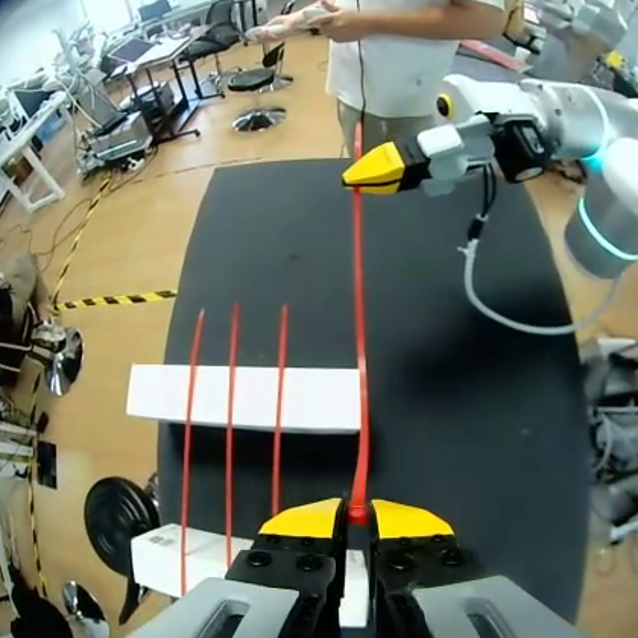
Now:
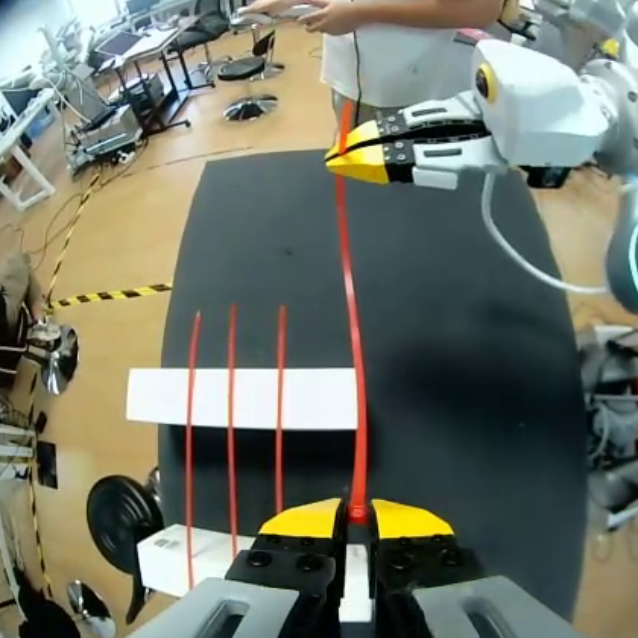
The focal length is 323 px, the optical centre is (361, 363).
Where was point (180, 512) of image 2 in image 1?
[175, 511]
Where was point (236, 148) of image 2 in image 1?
[244, 158]
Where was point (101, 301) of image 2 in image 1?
[107, 305]
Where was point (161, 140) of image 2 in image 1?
[171, 148]
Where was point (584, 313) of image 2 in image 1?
[588, 328]
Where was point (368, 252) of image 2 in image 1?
[371, 259]
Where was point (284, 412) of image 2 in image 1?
[284, 411]
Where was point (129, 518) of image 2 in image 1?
[127, 519]
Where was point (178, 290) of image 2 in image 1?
[183, 293]
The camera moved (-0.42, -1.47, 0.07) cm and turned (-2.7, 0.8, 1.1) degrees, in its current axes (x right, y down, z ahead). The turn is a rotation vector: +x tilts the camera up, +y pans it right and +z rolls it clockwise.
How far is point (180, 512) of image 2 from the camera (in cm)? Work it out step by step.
Same point in image 1: (175, 511)
Lens distortion: too large to triangulate
Depth ≈ 37.9 cm
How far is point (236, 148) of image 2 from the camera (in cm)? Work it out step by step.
Same point in image 1: (244, 158)
Lens distortion: too large to triangulate
Depth ≈ 149.1 cm
